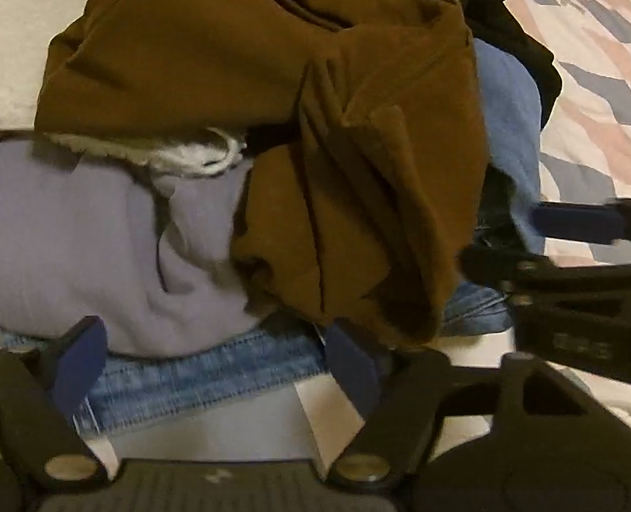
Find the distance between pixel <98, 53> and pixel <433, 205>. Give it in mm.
About 205 millimetres
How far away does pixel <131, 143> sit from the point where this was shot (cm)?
About 26.4 centimetres
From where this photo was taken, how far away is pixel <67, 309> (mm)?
About 237 millimetres
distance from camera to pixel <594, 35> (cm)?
About 69.9 centimetres
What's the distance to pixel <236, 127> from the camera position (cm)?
About 26.6 centimetres
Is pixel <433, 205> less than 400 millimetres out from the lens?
Yes
